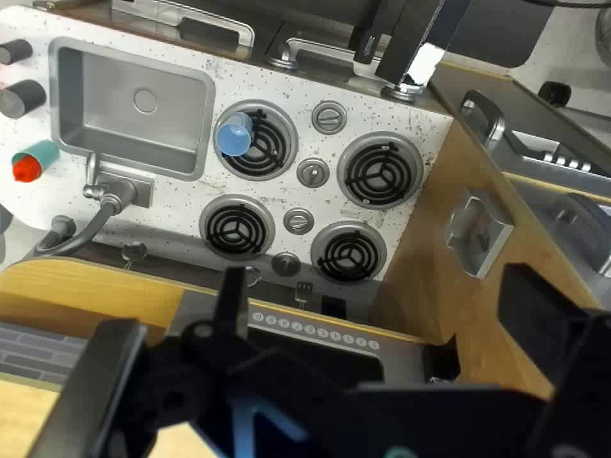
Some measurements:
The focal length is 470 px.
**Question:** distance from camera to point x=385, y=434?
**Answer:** 73 mm

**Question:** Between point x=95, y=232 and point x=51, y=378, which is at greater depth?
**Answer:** Point x=95, y=232

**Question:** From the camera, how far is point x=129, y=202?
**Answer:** 753 mm

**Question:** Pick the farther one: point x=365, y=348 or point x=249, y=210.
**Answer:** Point x=249, y=210

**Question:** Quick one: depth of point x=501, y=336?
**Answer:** 447 mm

